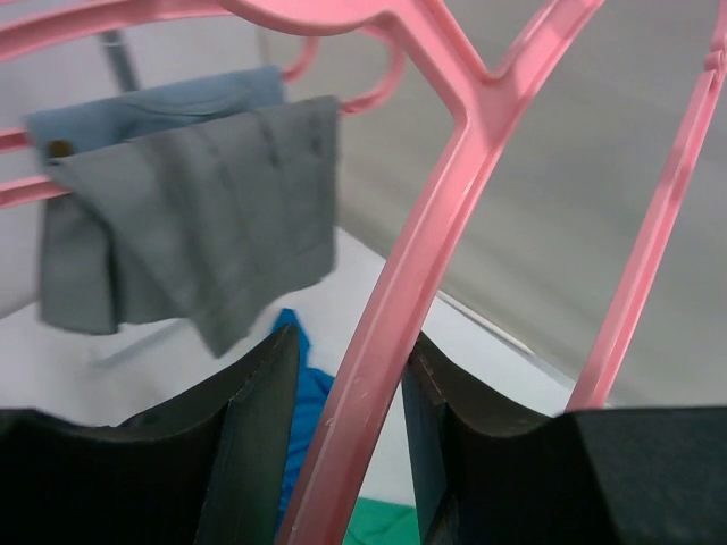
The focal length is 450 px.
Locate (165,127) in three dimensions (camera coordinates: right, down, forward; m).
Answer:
(-0.171, -0.126, 0.381)

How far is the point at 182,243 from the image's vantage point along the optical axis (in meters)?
0.34

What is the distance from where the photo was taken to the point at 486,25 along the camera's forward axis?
19.65 inches

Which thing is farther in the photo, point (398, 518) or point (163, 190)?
point (398, 518)

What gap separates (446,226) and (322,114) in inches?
11.71

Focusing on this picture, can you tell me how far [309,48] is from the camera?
1.622ft

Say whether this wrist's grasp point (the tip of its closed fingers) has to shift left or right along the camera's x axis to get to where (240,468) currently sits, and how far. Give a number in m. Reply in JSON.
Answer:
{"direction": "left", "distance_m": 0.017}

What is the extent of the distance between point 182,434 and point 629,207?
54.8cm

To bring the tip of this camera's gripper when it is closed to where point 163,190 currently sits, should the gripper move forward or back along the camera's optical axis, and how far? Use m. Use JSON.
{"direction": "forward", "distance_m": 0.168}

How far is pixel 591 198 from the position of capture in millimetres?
522

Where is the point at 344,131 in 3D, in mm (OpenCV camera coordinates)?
(-37, -250, 777)

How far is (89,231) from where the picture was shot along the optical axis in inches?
13.09

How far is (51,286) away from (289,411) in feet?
1.04

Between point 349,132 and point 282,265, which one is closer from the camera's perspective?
point 282,265

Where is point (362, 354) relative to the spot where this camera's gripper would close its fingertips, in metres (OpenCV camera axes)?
(0.004, 0.000, -0.039)

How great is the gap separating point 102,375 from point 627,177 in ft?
2.40

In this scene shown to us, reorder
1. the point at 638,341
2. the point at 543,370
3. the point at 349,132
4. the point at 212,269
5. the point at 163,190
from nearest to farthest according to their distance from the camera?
the point at 163,190 < the point at 212,269 < the point at 638,341 < the point at 543,370 < the point at 349,132

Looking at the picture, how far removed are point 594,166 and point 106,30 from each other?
1.555 feet

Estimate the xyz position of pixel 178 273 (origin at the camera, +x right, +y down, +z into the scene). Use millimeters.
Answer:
(-145, -2, 347)

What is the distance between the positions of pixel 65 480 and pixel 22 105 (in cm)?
73.0

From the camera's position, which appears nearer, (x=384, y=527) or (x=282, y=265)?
(x=282, y=265)

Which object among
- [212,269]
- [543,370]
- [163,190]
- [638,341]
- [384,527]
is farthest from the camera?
[543,370]

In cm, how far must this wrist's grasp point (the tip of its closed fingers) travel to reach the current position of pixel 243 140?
24.9

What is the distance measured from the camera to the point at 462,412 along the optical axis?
7.6cm

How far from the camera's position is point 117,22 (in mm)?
265

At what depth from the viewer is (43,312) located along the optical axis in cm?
35.3

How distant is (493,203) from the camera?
0.63 m
